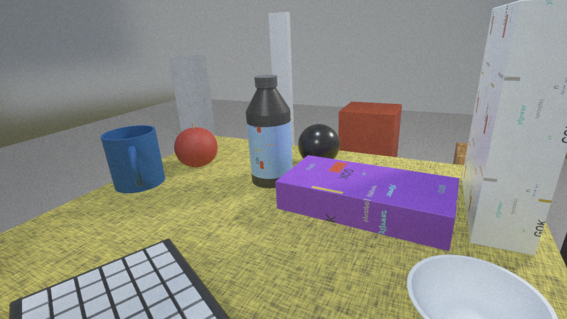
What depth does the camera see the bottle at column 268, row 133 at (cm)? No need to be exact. Approx. 42 centimetres.
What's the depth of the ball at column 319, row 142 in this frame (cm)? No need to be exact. Approx. 47 centimetres.
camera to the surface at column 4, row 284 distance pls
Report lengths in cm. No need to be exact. Approx. 29 centimetres.
